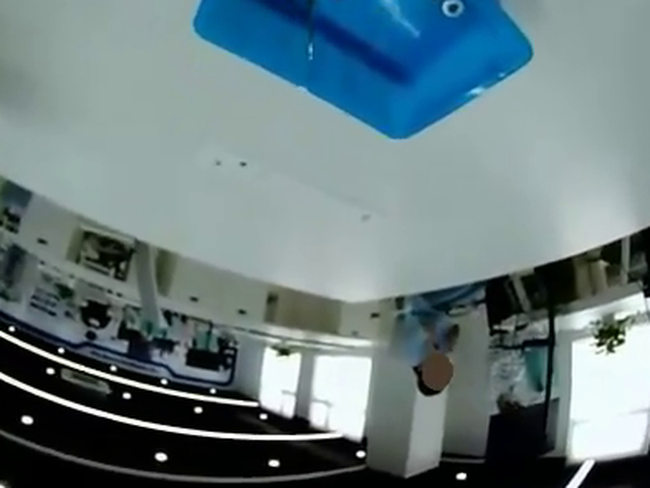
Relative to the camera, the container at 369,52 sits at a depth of 22.4 cm.
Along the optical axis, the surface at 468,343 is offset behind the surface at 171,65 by 395.4 cm.
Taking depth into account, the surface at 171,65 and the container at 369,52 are 17.5 cm apart.
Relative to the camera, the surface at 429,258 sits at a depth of 68.5 cm.
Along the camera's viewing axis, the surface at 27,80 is 27.2 cm out.
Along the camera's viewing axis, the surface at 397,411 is 362.1 cm out.
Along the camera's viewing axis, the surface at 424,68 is 22.5 cm out.
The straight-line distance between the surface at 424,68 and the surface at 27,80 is 44.3 cm.
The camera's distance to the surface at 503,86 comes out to 24.3 cm.
